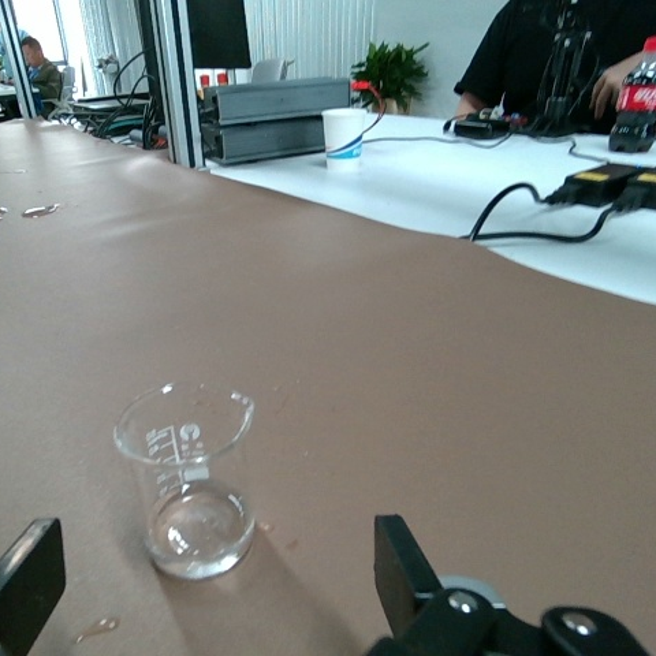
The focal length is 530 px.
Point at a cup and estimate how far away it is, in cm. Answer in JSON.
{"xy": [342, 123], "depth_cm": 79.3}
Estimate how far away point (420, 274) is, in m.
0.432
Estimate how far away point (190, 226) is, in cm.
58.6
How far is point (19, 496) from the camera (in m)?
0.241
